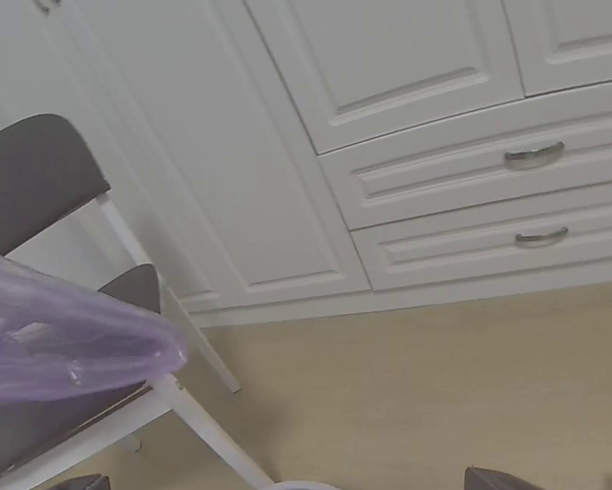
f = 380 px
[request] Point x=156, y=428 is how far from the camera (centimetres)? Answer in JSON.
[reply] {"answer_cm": 93.2}
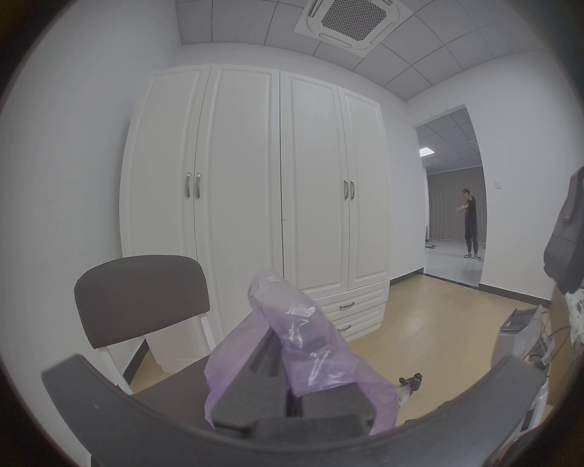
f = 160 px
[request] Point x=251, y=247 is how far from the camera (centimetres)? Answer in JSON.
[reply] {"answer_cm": 71.1}
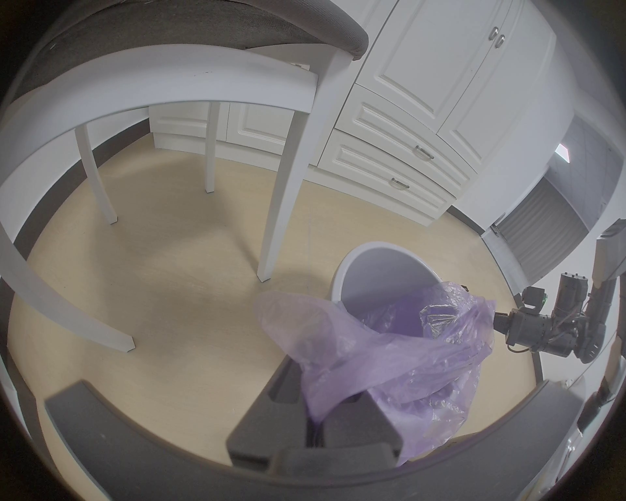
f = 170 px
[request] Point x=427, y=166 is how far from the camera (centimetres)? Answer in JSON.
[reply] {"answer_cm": 63.5}
